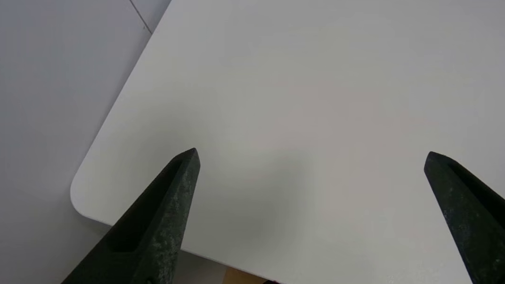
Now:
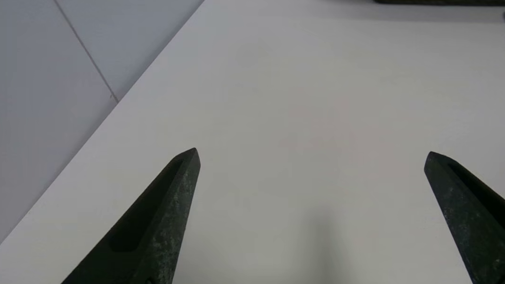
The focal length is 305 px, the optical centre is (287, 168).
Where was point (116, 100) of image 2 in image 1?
[149, 32]
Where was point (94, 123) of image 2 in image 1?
[132, 57]
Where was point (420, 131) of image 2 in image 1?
[438, 111]
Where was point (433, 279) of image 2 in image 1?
[409, 249]
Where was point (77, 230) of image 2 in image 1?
[133, 169]
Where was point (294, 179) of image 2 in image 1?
[314, 146]
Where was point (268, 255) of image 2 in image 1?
[287, 212]
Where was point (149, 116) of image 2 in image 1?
[183, 56]
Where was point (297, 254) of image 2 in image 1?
[309, 214]
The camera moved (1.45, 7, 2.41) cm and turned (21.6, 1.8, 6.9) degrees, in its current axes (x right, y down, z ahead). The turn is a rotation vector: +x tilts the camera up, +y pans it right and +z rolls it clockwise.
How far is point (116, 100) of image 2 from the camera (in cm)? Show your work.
In image 1: (149, 32)
Lens distortion: small
With the camera's turn undone = (149, 32) rotated by (-21.6, -1.8, -6.9) degrees = (141, 170)
Shift in y = 170 - 100 = 70 px
Pixels from centre = 170 - 168 = 2 px
Depth = (focal length · move down - pixels from centre · move ahead) / shift = (305 · 7 - 2 · 2.41) / 70 = (2135 - 4.82) / 70 = 2130.18 / 70 = 30.4 cm
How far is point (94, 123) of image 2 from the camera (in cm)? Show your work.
In image 1: (132, 57)
Lens distortion: small
With the camera's turn undone = (132, 57) rotated by (-21.6, -1.8, -6.9) degrees = (123, 194)
Shift in y = 194 - 123 = 71 px
Pixels from centre = 194 - 168 = 26 px
Depth = (focal length · move down - pixels from centre · move ahead) / shift = (305 · 7 - 26 · 2.41) / 71 = (2135 - 62.66) / 71 = 2072.34 / 71 = 29.2 cm
